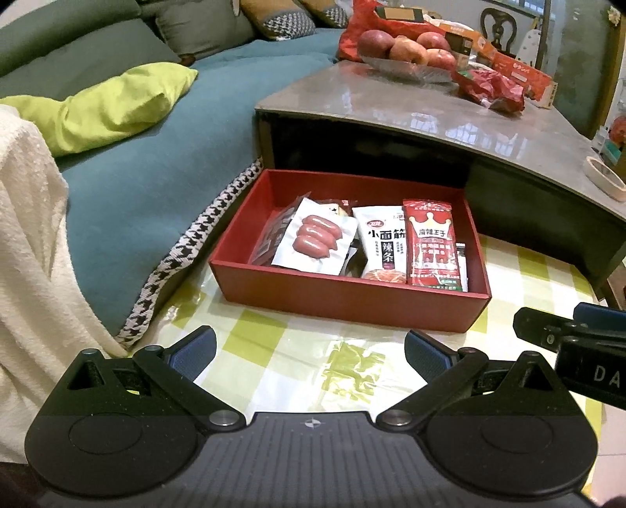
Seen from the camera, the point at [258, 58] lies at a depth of 62 centimeters.
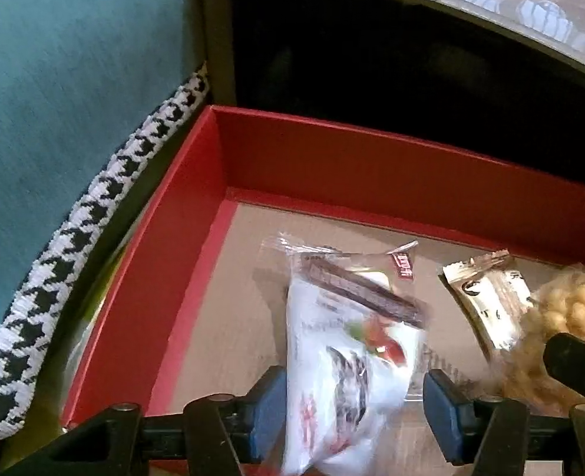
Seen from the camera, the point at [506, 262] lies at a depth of 26 centimeters.
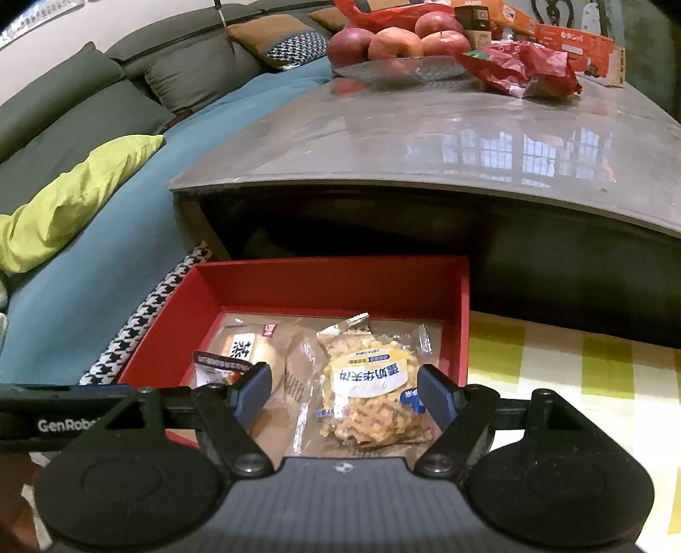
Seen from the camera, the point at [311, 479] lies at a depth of 5 centimeters.
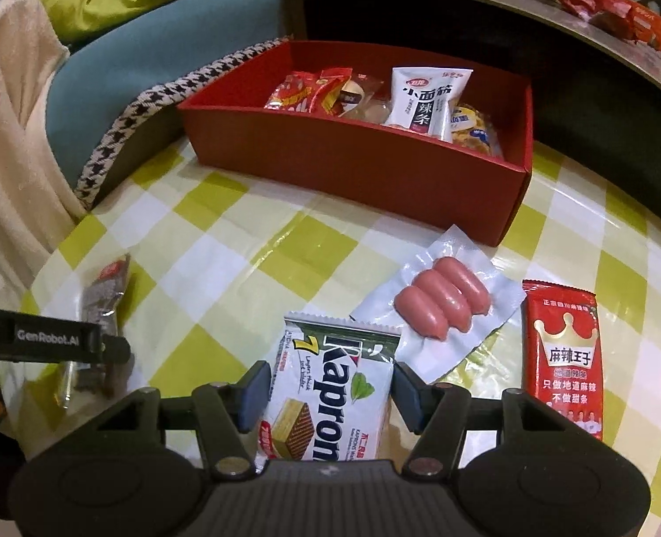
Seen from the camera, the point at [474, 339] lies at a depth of 17 centimeters.
